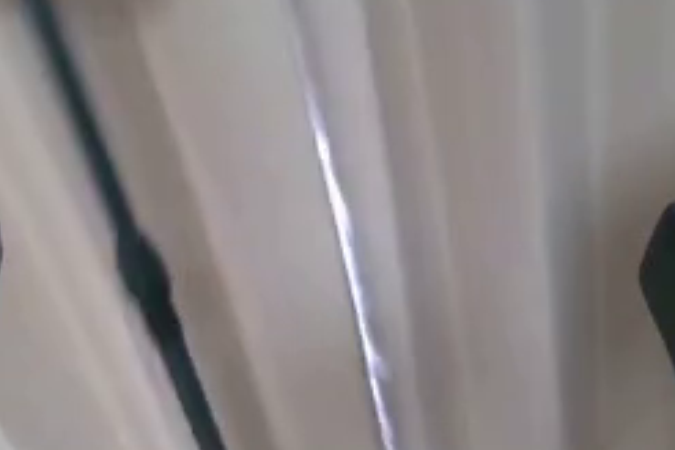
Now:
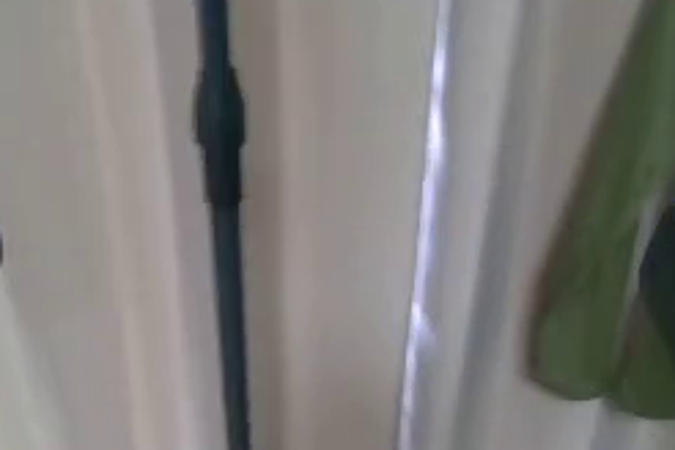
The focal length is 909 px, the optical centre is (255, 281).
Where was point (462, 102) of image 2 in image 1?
[353, 176]
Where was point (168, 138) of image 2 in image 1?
[106, 268]
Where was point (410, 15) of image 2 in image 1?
[286, 117]
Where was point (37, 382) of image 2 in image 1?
out of view
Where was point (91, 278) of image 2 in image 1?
[73, 398]
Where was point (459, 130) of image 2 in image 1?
[358, 198]
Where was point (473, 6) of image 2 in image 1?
[337, 99]
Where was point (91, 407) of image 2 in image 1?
out of view
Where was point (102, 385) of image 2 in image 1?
out of view
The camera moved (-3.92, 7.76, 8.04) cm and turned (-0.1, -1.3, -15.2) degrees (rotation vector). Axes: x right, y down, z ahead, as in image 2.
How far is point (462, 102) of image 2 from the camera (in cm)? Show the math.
Same point in image 1: (353, 176)
Lens distortion: small
Without the rotation = (353, 176) rotated by (0.1, 1.3, 15.2) degrees = (398, 206)
Disparity in y = 206 - 102 = 104 px
Pixels from centre = 206 - 281 = -75 px
Depth = (focal length × move down - pixels from centre × move ahead) / disparity = (909 × 7.76 - (-75) × 8.04) / 104 = (7053.84 - (-603)) / 104 = 7656.84 / 104 = 73.6 cm
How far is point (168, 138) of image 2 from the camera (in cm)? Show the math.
Same point in image 1: (106, 268)
Lens distortion: small
Without the rotation = (106, 268) rotated by (0.1, 1.3, 15.2) degrees = (136, 231)
Disparity in y = 231 - 138 = 93 px
Pixels from centre = 231 - 281 = -50 px
Depth = (focal length × move down - pixels from centre × move ahead) / disparity = (909 × 7.76 - (-50) × 8.04) / 93 = (7053.84 - (-402)) / 93 = 7455.84 / 93 = 80.2 cm
